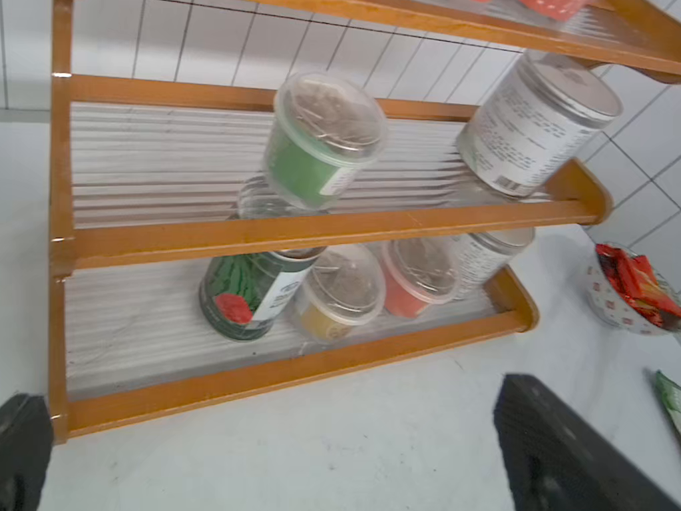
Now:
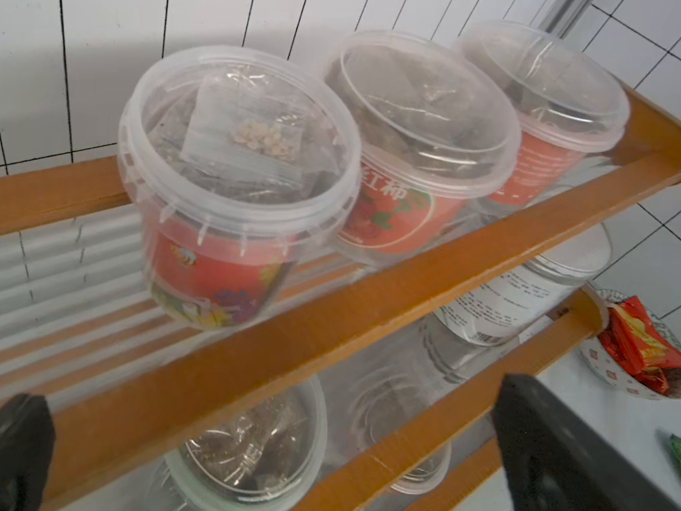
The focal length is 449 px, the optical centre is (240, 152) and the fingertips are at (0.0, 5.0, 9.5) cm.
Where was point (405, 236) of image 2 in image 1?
out of view
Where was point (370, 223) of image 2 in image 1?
out of view
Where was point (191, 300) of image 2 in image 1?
out of view
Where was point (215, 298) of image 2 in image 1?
out of view
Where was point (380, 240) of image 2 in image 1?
out of view
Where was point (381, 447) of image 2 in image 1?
[415, 210]
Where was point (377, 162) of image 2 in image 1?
out of view
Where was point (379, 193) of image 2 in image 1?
out of view
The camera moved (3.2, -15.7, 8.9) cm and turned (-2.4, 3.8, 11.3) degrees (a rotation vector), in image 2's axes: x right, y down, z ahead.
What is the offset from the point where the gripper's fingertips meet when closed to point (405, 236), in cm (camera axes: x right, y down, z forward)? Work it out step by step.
Match in image 1: out of view, so can't triangulate
Depth ≈ 16.9 cm
Right of the camera ≈ 6.2 cm
Down from the camera ≈ 3.0 cm
From the fingertips = (right, down, depth) - fingertips = (6.2, 3.0, 16.9) - (0.0, 5.0, 9.5) = (6.2, -2.0, 7.4) cm
Between the fingers? no
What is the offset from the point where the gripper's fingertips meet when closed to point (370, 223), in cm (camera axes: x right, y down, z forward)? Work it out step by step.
Match in image 1: out of view, so can't triangulate
Depth ≈ 16.6 cm
Right of the camera = (x - centre x) * depth / focal length = (370 - 240) * 16.6 / 449 = 4.8 cm
Down from the camera = (y - centre y) * depth / focal length = (223 - 152) * 16.6 / 449 = 2.6 cm
From the fingertips = (right, down, depth) - fingertips = (4.8, 2.6, 16.6) - (0.0, 5.0, 9.5) = (4.8, -2.4, 7.1) cm
Between the fingers? no
